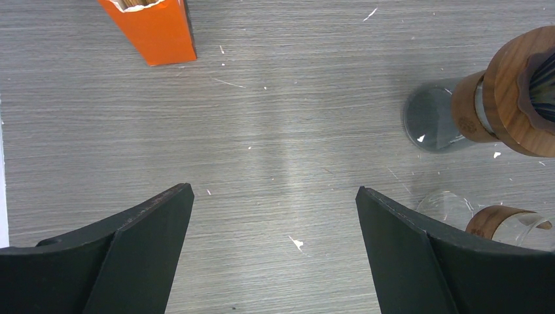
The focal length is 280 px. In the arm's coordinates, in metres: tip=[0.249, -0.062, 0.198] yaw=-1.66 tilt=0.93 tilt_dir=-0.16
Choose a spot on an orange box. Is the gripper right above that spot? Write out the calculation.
Orange box: pixel (154, 29)
Where the gripper would land: (259, 183)
Offset right in the picture ≈ -0.093 m
Offset up in the picture ≈ 0.131 m
Picture right, in the arm's axes = (cos(yaw), sin(yaw)) = (cos(-1.66), sin(-1.66)) = (-0.089, -0.996)
Picture up, in the arm's axes = (-sin(yaw), cos(yaw)) = (0.996, -0.089)
Move = offset right * picture right + offset up * picture up = -0.093 * (-0.089, -0.996) + 0.131 * (0.996, -0.089) = (0.139, 0.081) m
Goal = tip + move = (0.249, -0.062) + (0.139, 0.081) = (0.388, 0.019) m
Length of the move = sqrt(0.139^2 + 0.081^2) = 0.161 m
Lined up (within 0.02 m)? 0.161 >= 0.02, so no
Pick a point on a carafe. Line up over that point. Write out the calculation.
Carafe: pixel (435, 121)
Where the gripper would land: (259, 183)
Offset right in the picture ≈ 0.218 m
Offset up in the picture ≈ 0.076 m
Picture right, in the arm's axes = (cos(yaw), sin(yaw)) = (cos(-1.66), sin(-1.66)) = (-0.089, -0.996)
Picture up, in the arm's axes = (-sin(yaw), cos(yaw)) = (0.996, -0.089)
Move = offset right * picture right + offset up * picture up = 0.218 * (-0.089, -0.996) + 0.076 * (0.996, -0.089) = (0.056, -0.224) m
Goal = tip + move = (0.249, -0.062) + (0.056, -0.224) = (0.305, -0.286) m
Length of the move = sqrt(0.056^2 + (-0.224)^2) = 0.231 m
Lined up already (within 0.02 m)? 0.231 >= 0.02, so no
